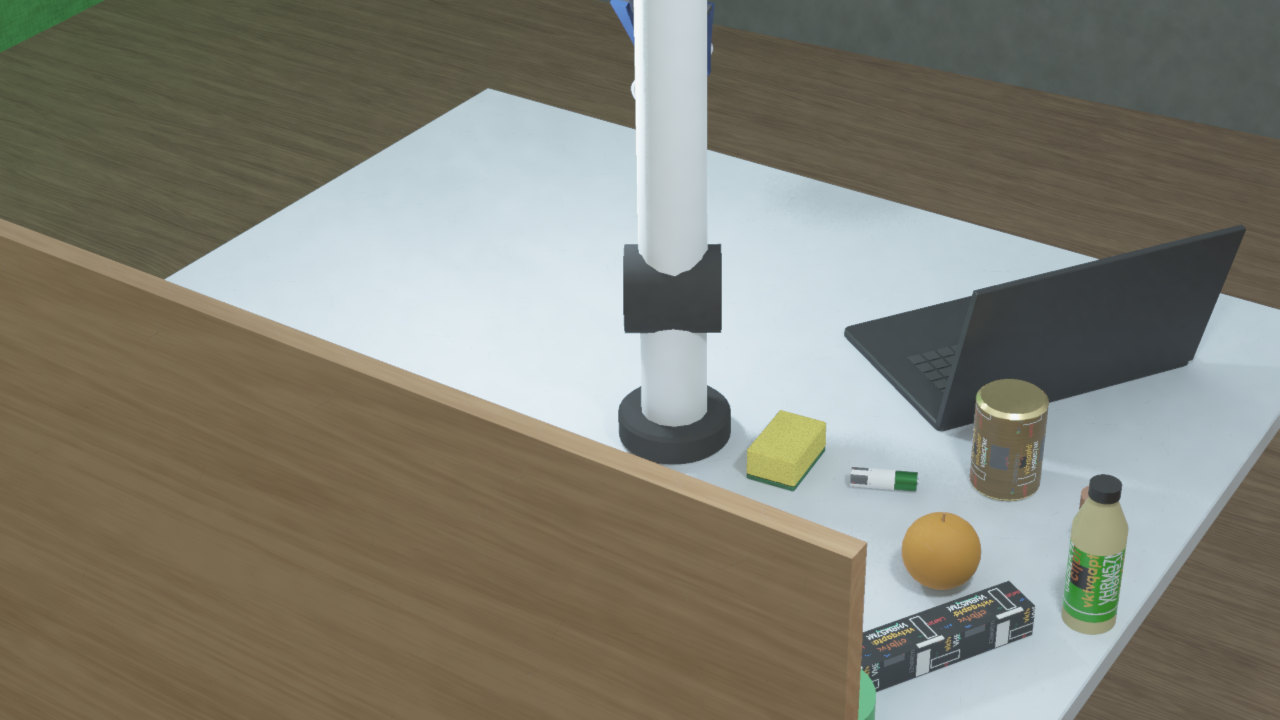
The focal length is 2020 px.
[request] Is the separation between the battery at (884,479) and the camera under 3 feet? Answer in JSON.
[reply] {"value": false}
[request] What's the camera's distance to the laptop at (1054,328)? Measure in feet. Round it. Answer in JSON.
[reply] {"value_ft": 7}
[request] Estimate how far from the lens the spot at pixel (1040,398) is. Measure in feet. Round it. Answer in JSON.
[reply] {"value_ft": 7}
